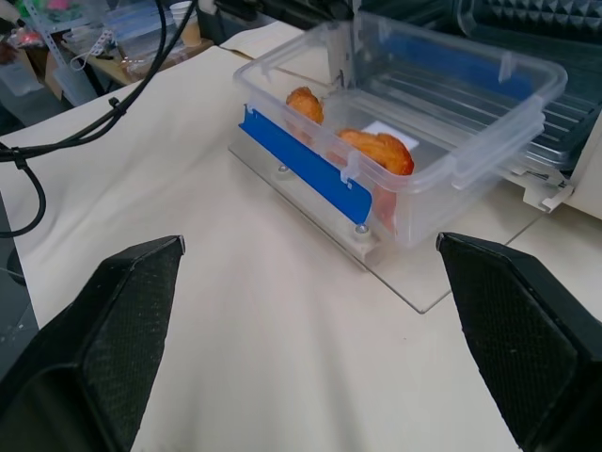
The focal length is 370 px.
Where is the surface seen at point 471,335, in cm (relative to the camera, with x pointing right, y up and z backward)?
(4.1, -2.6, -8.5)

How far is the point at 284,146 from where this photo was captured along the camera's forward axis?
0.273 metres

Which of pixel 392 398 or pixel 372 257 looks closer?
pixel 392 398

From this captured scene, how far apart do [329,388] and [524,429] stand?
15.1cm

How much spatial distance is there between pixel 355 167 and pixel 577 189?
0.149 meters

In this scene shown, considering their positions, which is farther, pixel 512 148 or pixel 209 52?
pixel 209 52

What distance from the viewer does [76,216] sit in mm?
371

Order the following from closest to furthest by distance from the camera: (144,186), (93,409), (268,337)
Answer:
(93,409), (268,337), (144,186)

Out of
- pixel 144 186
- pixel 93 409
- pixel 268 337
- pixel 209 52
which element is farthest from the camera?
pixel 209 52

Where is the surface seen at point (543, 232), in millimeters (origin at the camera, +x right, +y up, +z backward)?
(168, -5, -250)

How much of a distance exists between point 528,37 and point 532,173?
0.223m

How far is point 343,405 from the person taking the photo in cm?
19.8

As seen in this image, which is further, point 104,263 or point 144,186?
point 144,186

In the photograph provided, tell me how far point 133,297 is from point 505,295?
0.237 ft

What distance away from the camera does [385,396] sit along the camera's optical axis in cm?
19.7

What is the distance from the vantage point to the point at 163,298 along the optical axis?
0.280 ft

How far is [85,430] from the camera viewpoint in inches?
2.29

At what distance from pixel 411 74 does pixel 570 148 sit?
0.564ft

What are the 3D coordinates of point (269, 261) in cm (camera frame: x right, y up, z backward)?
(-2.0, -2.8, -28.4)

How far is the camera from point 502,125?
207mm

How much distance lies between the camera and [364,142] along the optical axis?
0.270 metres

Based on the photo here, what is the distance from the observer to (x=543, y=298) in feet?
0.210

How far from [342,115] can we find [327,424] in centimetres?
27.9
